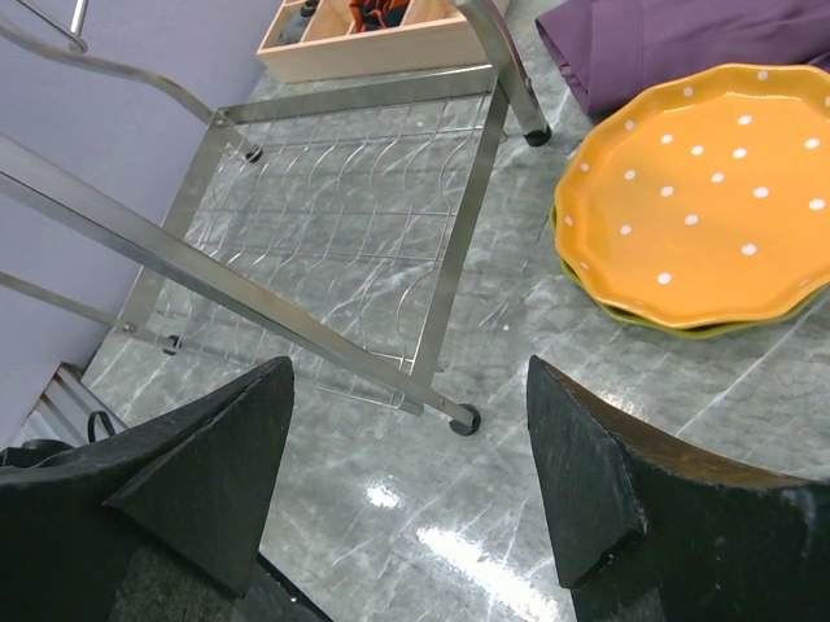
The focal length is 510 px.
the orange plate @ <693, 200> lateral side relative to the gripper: Right
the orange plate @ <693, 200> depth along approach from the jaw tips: 19.6 cm
